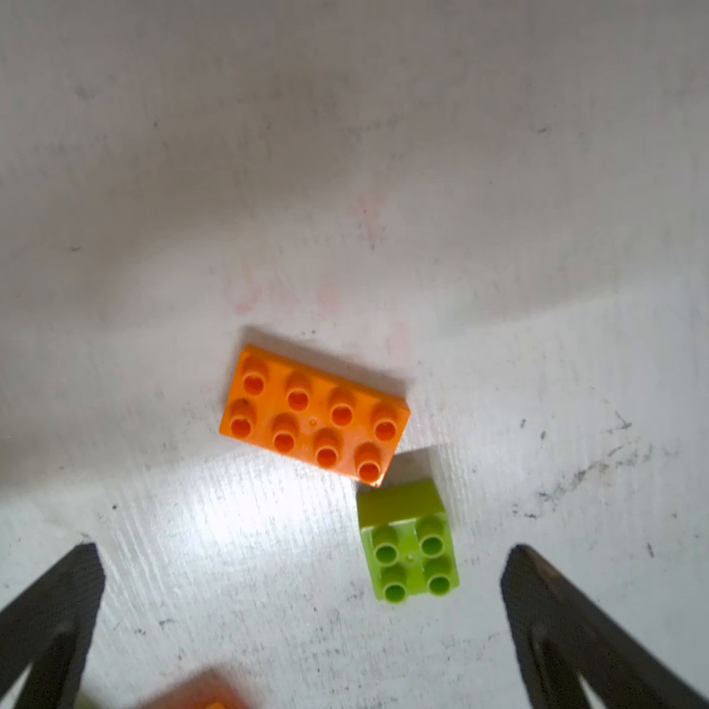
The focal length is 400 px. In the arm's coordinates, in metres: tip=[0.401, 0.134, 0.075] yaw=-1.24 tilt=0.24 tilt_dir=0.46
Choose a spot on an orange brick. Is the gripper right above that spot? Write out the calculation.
Orange brick: at (306, 415)
Where the gripper would land: (303, 457)
Gap right in the image: about 0.001 m
Gap up in the image: about 0.016 m
Image right, in the arm's axes = (cos(yaw), sin(yaw)) = (cos(-1.24), sin(-1.24)) = (0.325, -0.946)
Image up, in the arm's axes = (-sin(yaw), cos(yaw)) = (0.946, 0.325)
Move = gap right * image right + gap up * image up = 0.001 * (0.325, -0.946) + 0.016 * (0.946, 0.325) = (0.015, 0.004) m
Target = tip + move = (0.401, 0.134) + (0.015, 0.004) = (0.416, 0.138) m
Distance to move = sqrt(0.015^2 + 0.004^2) = 0.016 m
Lined up (within 0.02 m)? 0.016 < 0.02, so yes
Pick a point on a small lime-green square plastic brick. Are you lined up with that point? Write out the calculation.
Small lime-green square plastic brick: at (405, 530)
Where the gripper would land: (303, 457)
Gap right in the image: about 0.039 m
Gap up in the image: about -0.023 m
Image right, in the arm's axes = (cos(yaw), sin(yaw)) = (cos(-1.24), sin(-1.24)) = (0.325, -0.946)
Image up, in the arm's axes = (-sin(yaw), cos(yaw)) = (0.946, 0.325)
Move = gap right * image right + gap up * image up = 0.039 * (0.325, -0.946) + (-0.023) * (0.946, 0.325) = (-0.009, -0.044) m
Target = tip + move = (0.401, 0.134) + (-0.009, -0.044) = (0.392, 0.090) m
Distance to move = sqrt((-0.009)^2 + (-0.044)^2) = 0.045 m
Lined up (within 0.02 m)? 0.045 >= 0.02, so no
